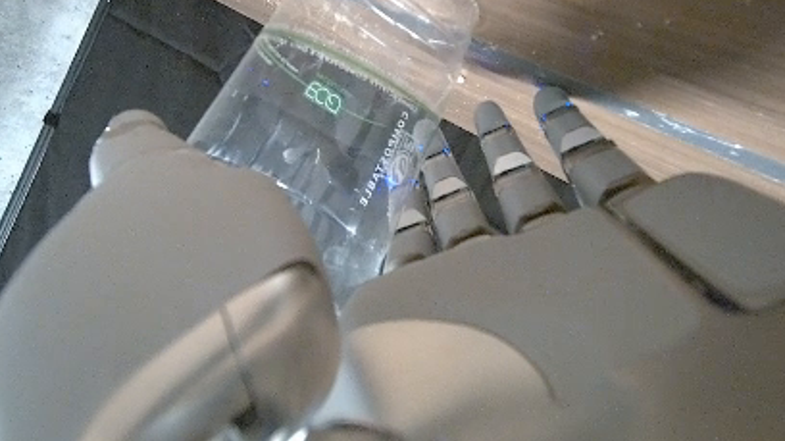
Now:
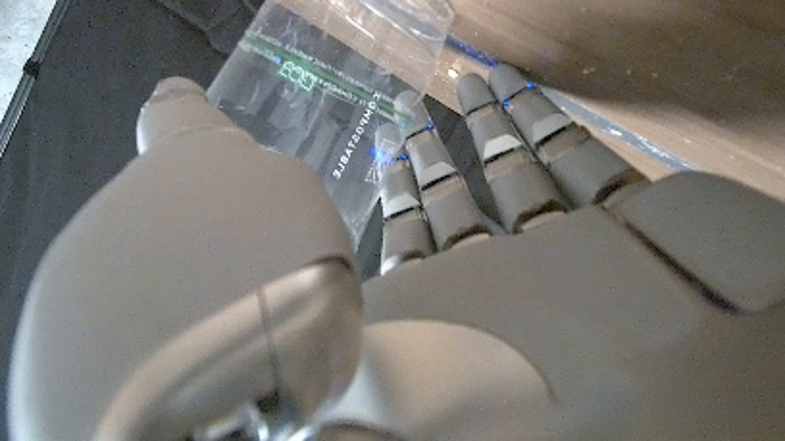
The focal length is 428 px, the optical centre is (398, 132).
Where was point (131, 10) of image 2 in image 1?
[146, 57]
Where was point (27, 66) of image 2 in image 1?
[47, 118]
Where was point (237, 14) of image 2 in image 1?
hidden
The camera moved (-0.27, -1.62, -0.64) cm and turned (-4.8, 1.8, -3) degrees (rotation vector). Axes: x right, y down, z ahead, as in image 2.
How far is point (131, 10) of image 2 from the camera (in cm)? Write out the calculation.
In image 1: (146, 57)
Lens distortion: small, but non-square pixels can throw off triangulation
Depth ≈ 72.9 cm
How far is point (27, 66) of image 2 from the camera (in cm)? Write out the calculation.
In image 1: (47, 118)
Lens distortion: small
Corrected for the turn = (47, 118) rotated by (4.8, -1.8, 3) degrees = (23, 62)
Parallax in x = 23 − 27 = -4 px, too small to triangulate
Depth ≈ 82.6 cm
